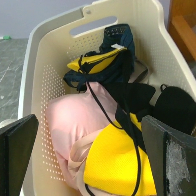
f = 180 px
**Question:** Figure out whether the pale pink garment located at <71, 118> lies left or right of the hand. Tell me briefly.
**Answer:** I'm going with left.

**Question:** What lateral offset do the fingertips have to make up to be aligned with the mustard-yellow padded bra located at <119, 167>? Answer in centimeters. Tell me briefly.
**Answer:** 4.5cm to the right, more or less.

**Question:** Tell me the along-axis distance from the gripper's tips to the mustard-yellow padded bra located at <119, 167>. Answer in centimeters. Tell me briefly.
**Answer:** The mustard-yellow padded bra located at <119, 167> is 1.6cm ahead.

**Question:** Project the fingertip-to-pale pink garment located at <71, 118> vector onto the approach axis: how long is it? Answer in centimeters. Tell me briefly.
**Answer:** 9.1cm ahead.

